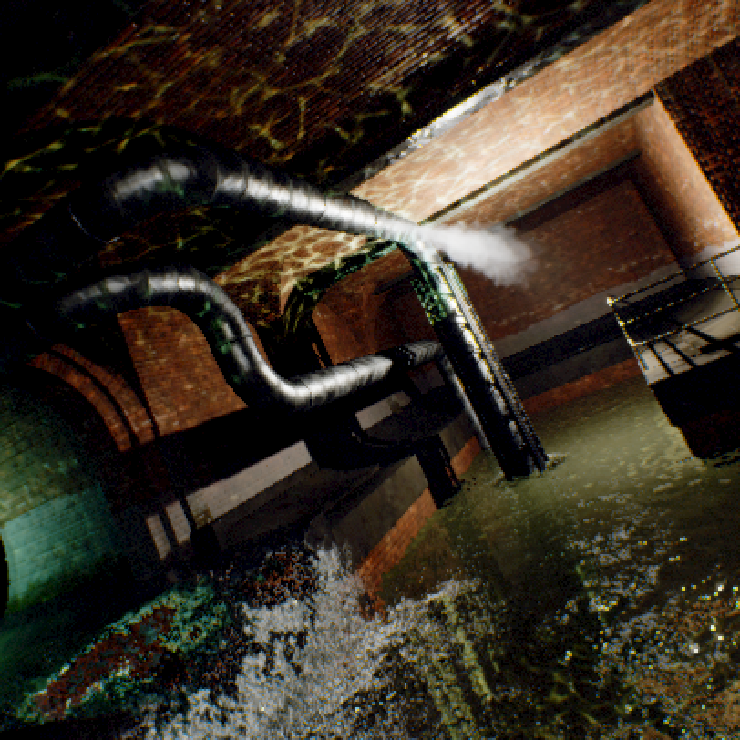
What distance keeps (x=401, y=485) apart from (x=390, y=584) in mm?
2128

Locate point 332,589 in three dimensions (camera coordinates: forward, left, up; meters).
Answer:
(8.20, 0.54, -2.93)

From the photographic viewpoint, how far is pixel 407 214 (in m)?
11.9

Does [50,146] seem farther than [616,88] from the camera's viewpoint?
No

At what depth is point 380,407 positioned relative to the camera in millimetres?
18084

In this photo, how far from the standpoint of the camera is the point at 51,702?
6.94 metres

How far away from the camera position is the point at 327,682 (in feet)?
24.6

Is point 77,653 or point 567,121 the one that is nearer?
point 77,653

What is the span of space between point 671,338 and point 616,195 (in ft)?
29.1

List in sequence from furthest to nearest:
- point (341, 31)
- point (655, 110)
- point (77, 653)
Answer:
point (655, 110) → point (77, 653) → point (341, 31)

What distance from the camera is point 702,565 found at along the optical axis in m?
13.9

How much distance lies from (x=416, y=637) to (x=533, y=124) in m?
8.89

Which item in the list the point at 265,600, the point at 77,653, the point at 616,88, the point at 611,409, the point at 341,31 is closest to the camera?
the point at 341,31

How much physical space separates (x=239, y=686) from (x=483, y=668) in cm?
652

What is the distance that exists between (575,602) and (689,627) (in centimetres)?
221

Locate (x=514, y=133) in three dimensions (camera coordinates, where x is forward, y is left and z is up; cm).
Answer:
(1042, -258, 428)

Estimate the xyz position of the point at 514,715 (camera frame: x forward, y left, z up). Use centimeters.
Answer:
(1103, -245, -592)

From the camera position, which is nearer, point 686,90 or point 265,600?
point 265,600

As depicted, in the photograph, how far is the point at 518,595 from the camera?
14862 mm

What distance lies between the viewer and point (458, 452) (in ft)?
50.6

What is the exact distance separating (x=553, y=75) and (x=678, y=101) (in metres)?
3.15

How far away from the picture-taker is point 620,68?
9.64 meters

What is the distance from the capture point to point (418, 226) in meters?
12.0
